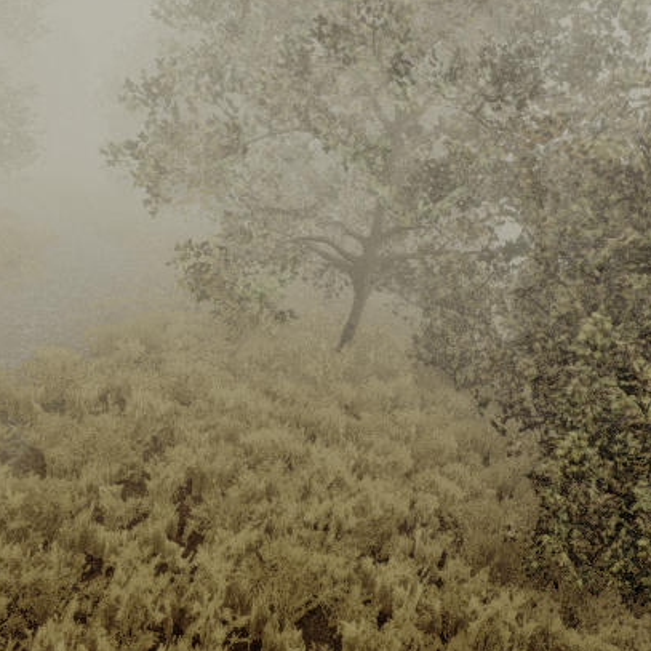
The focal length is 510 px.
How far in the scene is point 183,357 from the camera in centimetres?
956

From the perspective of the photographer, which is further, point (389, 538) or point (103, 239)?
point (103, 239)

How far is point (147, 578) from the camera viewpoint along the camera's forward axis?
14.3 ft

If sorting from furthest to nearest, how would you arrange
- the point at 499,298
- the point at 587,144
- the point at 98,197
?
the point at 98,197
the point at 499,298
the point at 587,144

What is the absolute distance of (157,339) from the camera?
9.56 m

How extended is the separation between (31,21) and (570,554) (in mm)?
24390

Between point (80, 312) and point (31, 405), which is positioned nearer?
point (31, 405)

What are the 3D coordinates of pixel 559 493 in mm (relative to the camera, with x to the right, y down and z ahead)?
(2406, 1694, 5204)

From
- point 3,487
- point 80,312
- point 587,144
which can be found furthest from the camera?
point 80,312

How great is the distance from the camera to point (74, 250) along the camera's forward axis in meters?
17.4

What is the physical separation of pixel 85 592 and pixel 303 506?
2198 millimetres

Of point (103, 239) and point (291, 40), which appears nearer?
point (291, 40)

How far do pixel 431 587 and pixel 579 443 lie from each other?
2065mm

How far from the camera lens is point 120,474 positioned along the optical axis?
637 cm

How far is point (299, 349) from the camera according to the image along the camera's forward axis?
10121 mm

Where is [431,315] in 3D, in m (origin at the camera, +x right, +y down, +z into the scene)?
(2.45, -0.26, 11.50)

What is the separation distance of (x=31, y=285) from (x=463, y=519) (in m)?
11.2

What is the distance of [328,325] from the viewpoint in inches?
521

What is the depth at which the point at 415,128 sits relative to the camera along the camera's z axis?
10.7 metres

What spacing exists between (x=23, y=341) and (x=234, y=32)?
6437 millimetres

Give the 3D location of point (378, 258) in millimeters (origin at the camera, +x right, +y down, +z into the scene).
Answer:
(1219, -1538, 11257)
